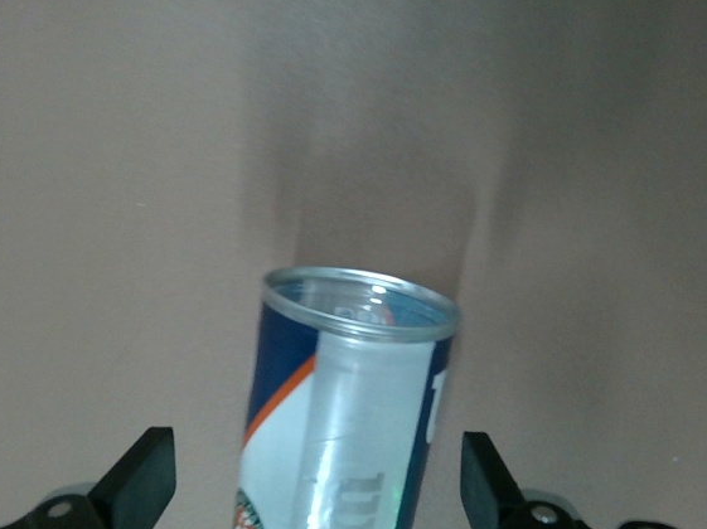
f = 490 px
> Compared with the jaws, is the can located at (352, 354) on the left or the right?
Right
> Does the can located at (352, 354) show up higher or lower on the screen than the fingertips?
Higher
